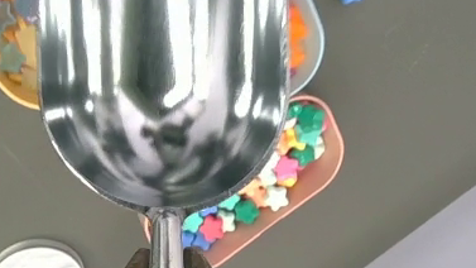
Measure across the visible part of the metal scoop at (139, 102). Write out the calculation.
Physical span ≈ 5.9 cm
Edge pixels: (42, 104), (287, 99)
Apparent span = √((287 − 42)² + (104 − 99)²) = 245 px
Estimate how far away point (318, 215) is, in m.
0.53
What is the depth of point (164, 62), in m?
0.11
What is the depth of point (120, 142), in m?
0.12
